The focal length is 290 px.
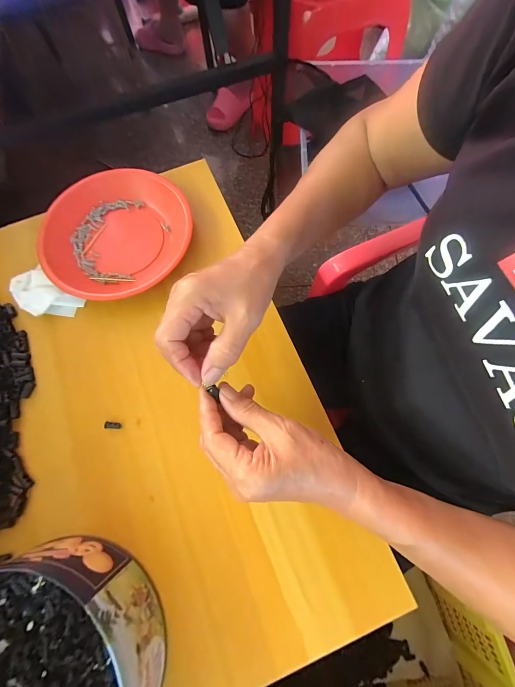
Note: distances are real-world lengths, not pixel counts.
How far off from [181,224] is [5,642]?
18.38 inches

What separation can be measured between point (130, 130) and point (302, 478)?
4.315ft

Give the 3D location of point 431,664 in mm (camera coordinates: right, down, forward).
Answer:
(404, 746, 671)

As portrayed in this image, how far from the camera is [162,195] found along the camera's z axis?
40.0cm

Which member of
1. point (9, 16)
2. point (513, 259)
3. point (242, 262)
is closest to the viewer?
point (513, 259)

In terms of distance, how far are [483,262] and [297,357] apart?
21.2cm

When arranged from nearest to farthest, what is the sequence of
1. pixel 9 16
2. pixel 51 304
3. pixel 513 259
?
pixel 513 259 → pixel 51 304 → pixel 9 16

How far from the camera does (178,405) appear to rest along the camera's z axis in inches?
12.90

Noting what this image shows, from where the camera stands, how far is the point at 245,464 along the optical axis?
8.04 inches

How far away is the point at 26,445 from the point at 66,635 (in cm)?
18.1

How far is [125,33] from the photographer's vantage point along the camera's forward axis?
4.207ft

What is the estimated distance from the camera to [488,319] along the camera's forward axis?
17.7cm

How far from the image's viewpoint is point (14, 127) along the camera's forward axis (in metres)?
0.94

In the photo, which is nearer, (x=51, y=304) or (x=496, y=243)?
(x=496, y=243)

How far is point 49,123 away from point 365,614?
57.27 inches

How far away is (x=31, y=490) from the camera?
12.14 inches

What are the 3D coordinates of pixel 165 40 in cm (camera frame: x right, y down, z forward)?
(-40.9, -134.7, 128.4)

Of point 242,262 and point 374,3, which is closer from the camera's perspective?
point 242,262

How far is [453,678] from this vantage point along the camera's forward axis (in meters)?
0.64

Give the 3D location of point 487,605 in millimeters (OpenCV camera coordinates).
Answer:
(168, 191, 211)

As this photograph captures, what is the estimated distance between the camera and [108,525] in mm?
294

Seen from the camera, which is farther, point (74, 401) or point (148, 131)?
point (148, 131)

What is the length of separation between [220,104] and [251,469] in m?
1.39
